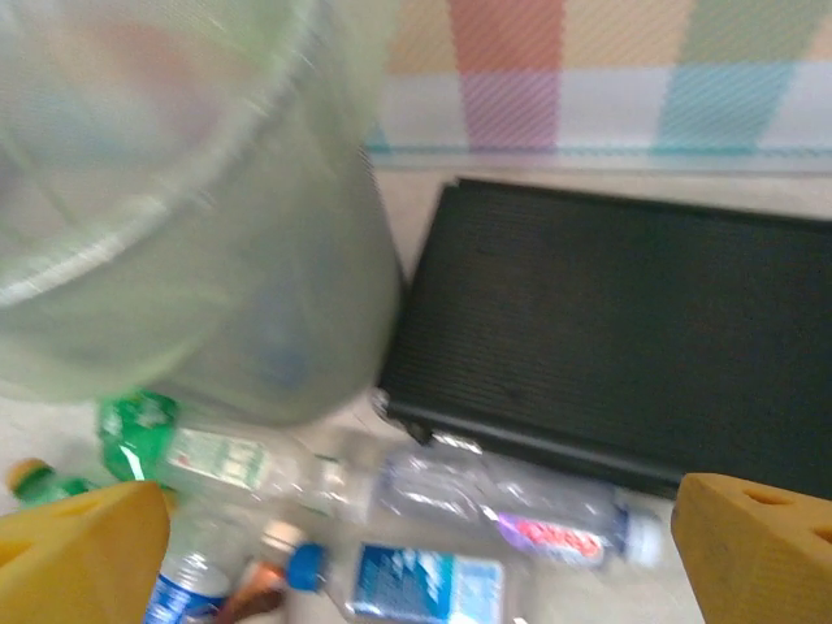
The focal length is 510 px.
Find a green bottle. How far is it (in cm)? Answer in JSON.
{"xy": [137, 421], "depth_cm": 39.6}
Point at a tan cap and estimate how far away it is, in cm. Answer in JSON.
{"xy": [24, 468], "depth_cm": 41.6}
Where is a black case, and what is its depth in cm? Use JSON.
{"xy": [637, 343], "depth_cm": 33.3}
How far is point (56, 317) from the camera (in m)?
0.18
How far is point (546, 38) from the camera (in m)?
0.40
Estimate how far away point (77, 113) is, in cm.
34.4
